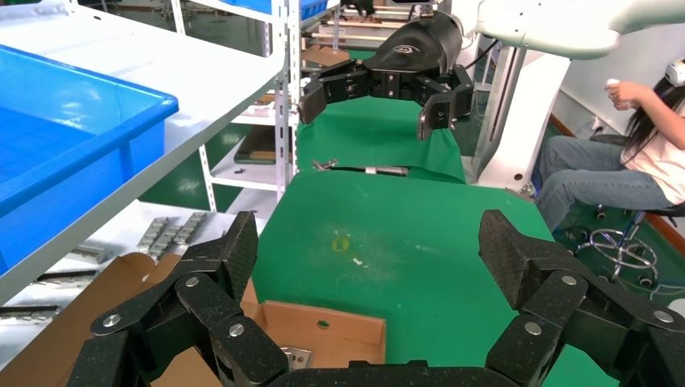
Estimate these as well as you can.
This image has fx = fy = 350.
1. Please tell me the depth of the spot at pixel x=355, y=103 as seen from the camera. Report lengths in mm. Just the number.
1383
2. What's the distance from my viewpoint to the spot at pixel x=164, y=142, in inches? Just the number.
15.9
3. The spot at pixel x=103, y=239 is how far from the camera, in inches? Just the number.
30.9
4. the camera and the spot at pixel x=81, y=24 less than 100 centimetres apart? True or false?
true
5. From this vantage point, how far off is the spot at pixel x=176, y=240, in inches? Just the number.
30.9
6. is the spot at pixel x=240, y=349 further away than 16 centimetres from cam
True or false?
false
